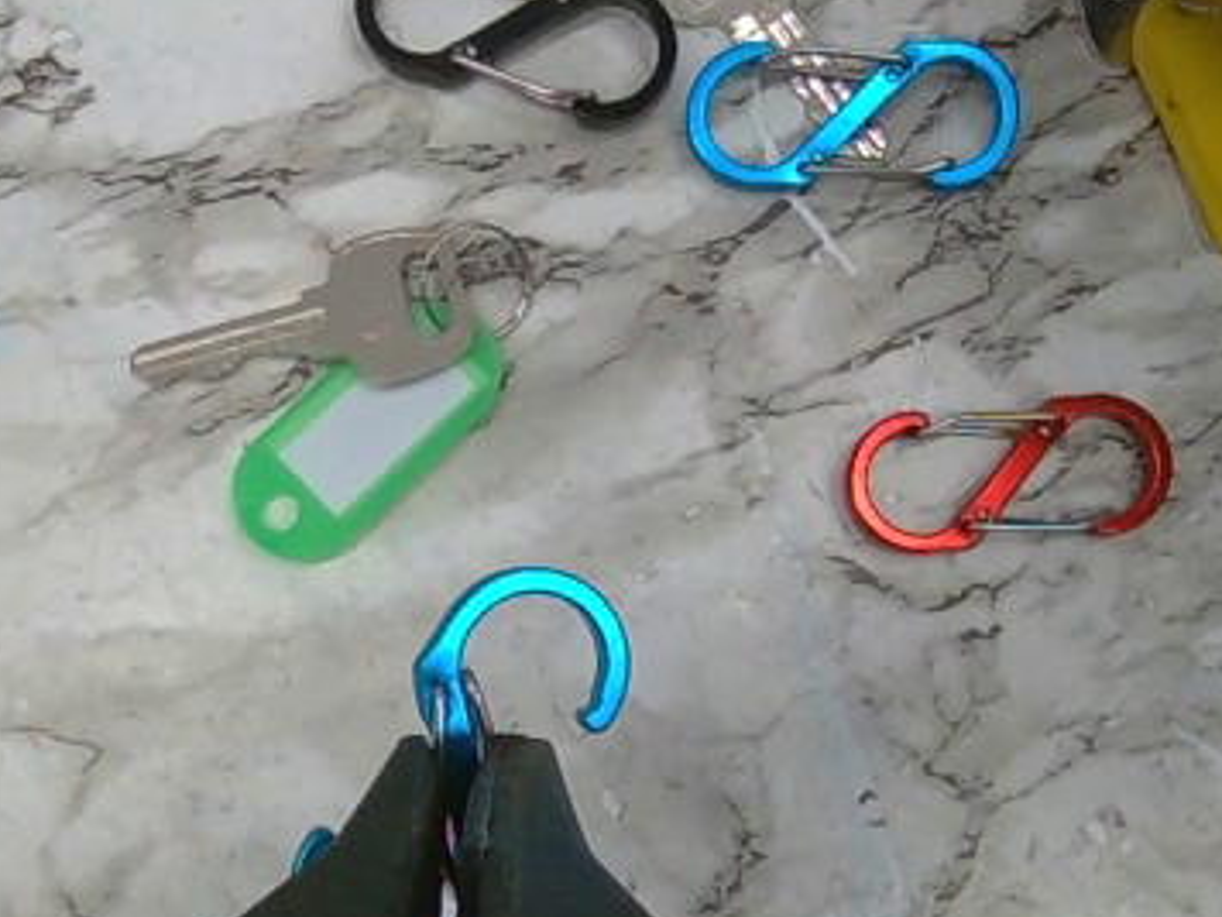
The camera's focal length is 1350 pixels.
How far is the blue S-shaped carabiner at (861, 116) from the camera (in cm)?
20.7
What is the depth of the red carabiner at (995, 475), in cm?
21.1
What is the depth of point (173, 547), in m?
0.208
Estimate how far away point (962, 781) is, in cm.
20.9
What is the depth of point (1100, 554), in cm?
21.1
